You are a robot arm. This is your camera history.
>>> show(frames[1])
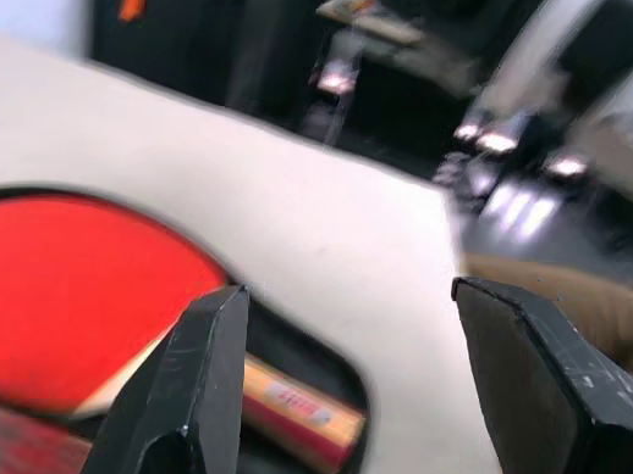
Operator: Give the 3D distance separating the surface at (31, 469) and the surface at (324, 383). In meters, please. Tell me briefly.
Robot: Close to 0.134 meters.
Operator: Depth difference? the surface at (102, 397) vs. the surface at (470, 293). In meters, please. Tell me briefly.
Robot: Estimated 0.088 meters.
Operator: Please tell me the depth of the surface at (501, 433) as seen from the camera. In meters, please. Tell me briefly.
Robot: It's about 0.084 meters away.
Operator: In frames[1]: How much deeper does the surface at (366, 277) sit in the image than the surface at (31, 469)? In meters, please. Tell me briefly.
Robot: It's 0.192 meters farther away.
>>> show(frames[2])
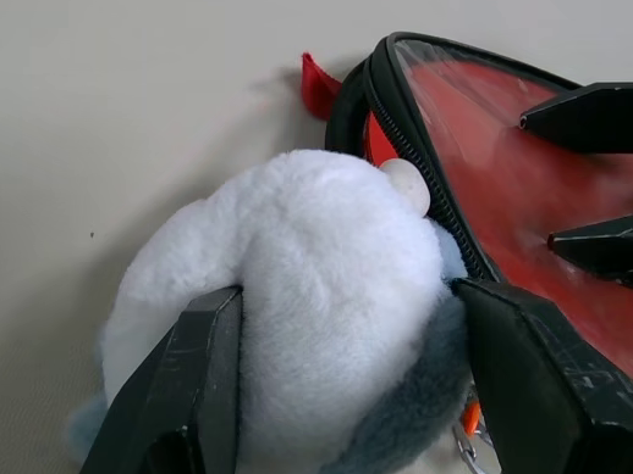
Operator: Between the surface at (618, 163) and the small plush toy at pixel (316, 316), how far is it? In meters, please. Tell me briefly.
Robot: It comes to 0.177 meters.
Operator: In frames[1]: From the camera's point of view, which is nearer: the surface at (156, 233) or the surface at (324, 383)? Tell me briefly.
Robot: The nearer one is the surface at (324, 383).
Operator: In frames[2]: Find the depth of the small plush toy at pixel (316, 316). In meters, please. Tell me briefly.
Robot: Depth: 0.087 meters.
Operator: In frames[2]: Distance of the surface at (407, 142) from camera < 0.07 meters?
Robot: Nope
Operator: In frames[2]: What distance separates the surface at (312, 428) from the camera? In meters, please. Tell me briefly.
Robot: The surface at (312, 428) sits about 0.083 meters away.
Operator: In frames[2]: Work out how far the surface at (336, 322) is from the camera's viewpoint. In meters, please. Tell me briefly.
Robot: Looks like 0.086 meters.
